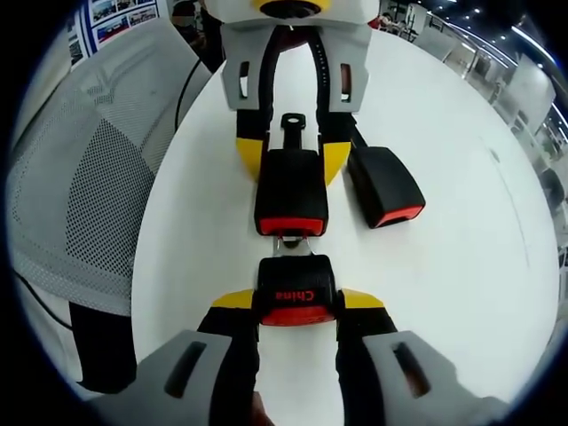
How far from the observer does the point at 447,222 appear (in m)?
0.151

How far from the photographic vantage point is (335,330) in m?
0.114

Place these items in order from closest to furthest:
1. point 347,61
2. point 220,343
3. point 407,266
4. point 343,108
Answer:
point 220,343
point 347,61
point 343,108
point 407,266

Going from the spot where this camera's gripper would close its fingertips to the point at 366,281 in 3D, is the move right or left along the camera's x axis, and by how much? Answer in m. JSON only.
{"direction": "right", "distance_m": 0.056}

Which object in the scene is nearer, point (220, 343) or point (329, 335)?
point (220, 343)

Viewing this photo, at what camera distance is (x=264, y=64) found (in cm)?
9.1

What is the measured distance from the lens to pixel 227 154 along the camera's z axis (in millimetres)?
185

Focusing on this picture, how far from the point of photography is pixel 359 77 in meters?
0.093

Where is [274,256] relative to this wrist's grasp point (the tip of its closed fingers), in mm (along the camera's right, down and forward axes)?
(-14, -32, 1)

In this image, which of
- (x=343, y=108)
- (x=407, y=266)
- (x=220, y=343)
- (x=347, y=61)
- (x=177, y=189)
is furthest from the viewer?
(x=177, y=189)

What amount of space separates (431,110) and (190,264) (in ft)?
1.446

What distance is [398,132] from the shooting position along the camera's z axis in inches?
8.08

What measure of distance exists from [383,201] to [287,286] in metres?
0.091

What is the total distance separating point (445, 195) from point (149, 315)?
33.0 cm

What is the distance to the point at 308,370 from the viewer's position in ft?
0.327

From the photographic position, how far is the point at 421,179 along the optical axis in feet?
0.572

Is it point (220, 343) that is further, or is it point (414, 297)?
point (414, 297)

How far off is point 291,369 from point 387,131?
273 millimetres

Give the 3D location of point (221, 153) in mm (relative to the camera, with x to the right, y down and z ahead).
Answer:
(-72, -65, 186)

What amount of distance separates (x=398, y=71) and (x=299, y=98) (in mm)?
345

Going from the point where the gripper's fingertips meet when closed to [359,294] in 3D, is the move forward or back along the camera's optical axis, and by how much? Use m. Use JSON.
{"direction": "back", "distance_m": 0.028}

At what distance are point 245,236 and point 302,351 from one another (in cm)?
9.9

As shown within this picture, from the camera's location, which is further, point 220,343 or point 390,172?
point 390,172

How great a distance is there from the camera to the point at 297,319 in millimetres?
103

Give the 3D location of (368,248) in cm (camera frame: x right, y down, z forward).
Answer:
(6.5, 2.9, 14.2)

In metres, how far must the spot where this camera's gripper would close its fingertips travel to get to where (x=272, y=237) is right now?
0.050

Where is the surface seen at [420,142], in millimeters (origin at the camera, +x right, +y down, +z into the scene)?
(182, -98, 200)
